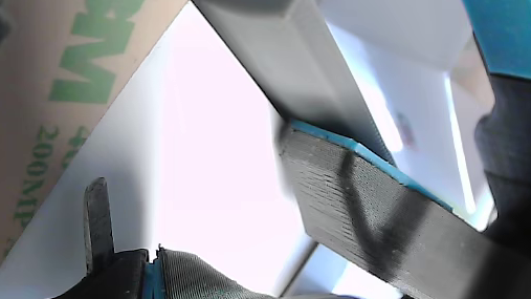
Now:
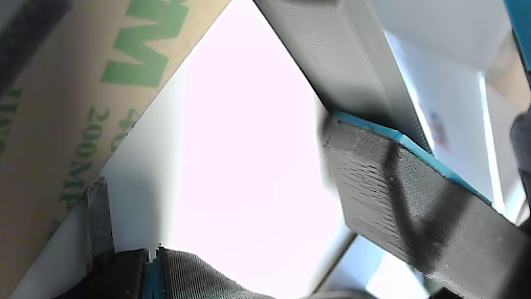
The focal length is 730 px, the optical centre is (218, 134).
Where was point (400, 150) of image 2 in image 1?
[355, 159]
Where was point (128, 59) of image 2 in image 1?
[74, 77]
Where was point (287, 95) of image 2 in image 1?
[240, 106]
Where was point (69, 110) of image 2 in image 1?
[18, 130]
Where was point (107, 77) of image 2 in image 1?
[55, 95]
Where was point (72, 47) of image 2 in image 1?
[18, 68]
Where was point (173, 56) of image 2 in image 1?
[120, 72]
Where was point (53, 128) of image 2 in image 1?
[3, 148]
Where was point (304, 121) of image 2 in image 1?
[258, 130]
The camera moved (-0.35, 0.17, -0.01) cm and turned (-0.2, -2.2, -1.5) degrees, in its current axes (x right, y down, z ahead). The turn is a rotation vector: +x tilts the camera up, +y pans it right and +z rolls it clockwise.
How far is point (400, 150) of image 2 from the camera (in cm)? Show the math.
In image 1: (355, 159)
Lens distortion: too large to triangulate
Estimated depth ≈ 12.9 cm
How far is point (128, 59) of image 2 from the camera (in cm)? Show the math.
In image 1: (74, 77)
Lens distortion: small
Without the rotation = (74, 77) rotated by (0.2, 2.2, 1.5) degrees = (104, 71)
Parallax in x = 104 − 128 = -24 px
Pixels from centre = 104 − 218 = -114 px
Depth = (focal length × move right − pixels from centre × move ahead) ÷ parallax = (730 × (-0.35) − (-114) × (-0.01)) ÷ (-24) = (-255.5 − 1.14) ÷ (-24) = -256.64 ÷ (-24) = 10.7 cm
